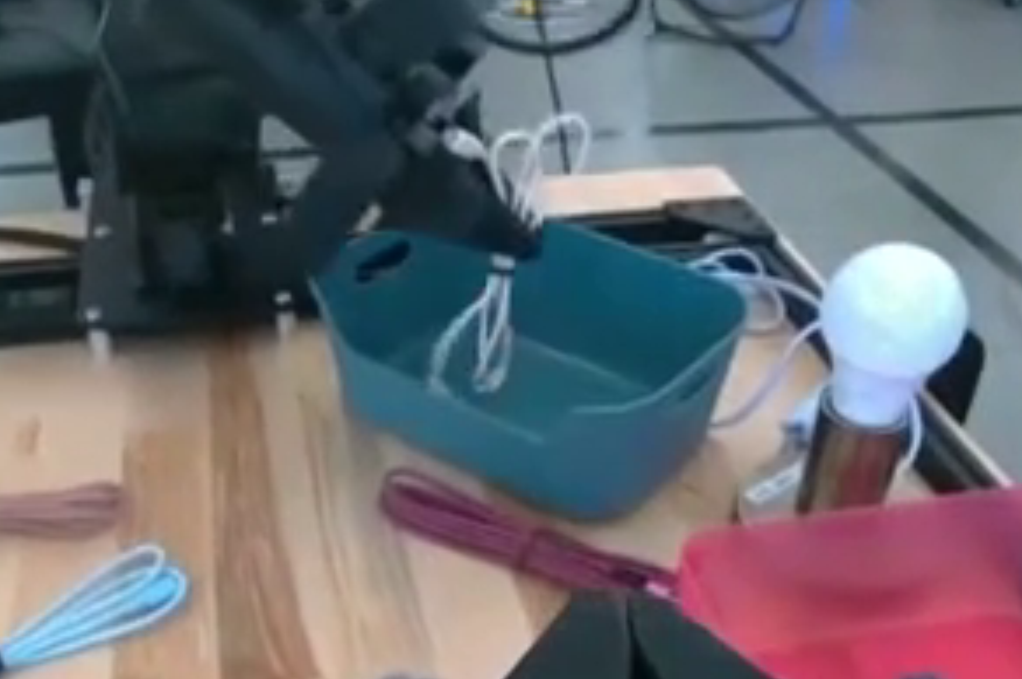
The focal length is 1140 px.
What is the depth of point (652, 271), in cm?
60.6
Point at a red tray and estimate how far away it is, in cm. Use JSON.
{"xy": [999, 593], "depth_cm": 50.2}
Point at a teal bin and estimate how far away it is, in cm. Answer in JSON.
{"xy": [589, 428], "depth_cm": 50.3}
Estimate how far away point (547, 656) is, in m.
0.090
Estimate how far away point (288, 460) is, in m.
0.581
